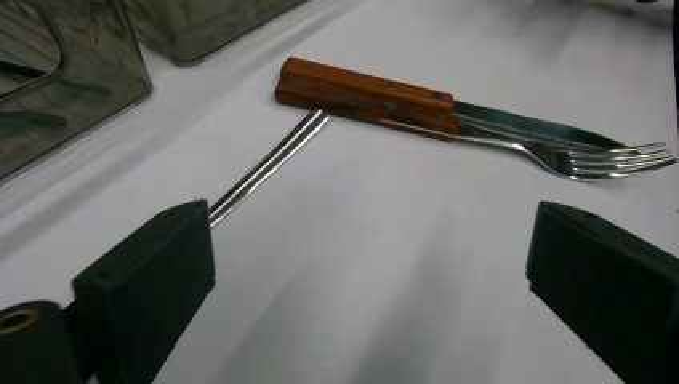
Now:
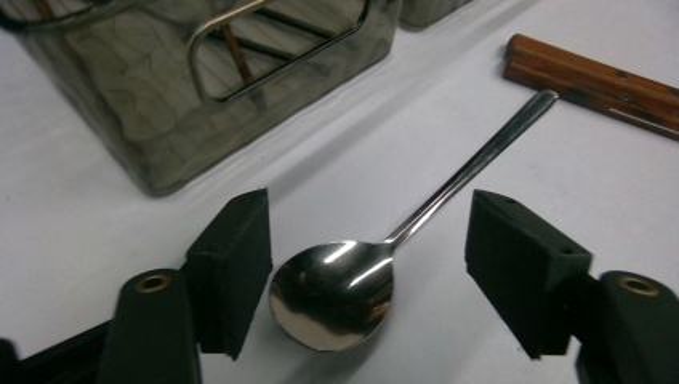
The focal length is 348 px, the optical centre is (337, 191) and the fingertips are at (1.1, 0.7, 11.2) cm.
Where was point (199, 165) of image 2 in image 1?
out of view
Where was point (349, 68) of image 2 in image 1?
[91, 115]
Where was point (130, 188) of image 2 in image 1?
out of view
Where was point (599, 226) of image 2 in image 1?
[359, 243]
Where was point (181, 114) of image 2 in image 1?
out of view
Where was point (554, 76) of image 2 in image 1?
[323, 94]
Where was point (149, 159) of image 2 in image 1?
out of view
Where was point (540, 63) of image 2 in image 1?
[309, 83]
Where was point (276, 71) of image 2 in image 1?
out of view
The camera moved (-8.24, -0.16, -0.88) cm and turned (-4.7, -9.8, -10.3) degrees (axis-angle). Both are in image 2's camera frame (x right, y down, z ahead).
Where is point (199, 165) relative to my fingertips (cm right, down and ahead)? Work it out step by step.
Same point in image 1: out of view, so can't triangulate
Depth ~ 14.1 cm
Right of the camera = (x - centre x) * depth / focal length = (199 - 337) * 14.1 / 348 = -5.6 cm
Down from the camera = (y - centre y) * depth / focal length = (165 - 191) * 14.1 / 348 = -1.1 cm
From the fingertips = (right, down, depth) - fingertips = (-5.6, -1.1, 14.1) - (1.1, 0.7, 11.2) = (-6.7, -1.8, 2.9) cm
Between the fingers? no
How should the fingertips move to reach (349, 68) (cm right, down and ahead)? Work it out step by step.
Same point in image 1: (91, 115)
Lens distortion: small
Without the rotation = (91, 115) rotated by (4.7, 9.8, 10.3) degrees = (184, 58)
Parallax in x = 184 - 349 = -165 px
Pixels from centre = 184 - 337 = -153 px
Depth = (focal length * move right - pixels from centre * move ahead) / parallax = (348 * (-8.24) - (-153) * (-0.88)) / (-165) = (-2867.52 - 134.64) / (-165) = -3002.16 / (-165) = 18.2 cm
Right of the camera = (x - centre x) * depth / focal length = (349 - 337) * 18.2 / 348 = 0.6 cm
Down from the camera = (y - centre y) * depth / focal length = (68 - 191) * 18.2 / 348 = -6.4 cm
From the fingertips = (right, down, depth) - fingertips = (0.6, -6.4, 18.2) - (1.1, 0.7, 11.2) = (-0.5, -7.1, 7.0) cm
Between the fingers? no
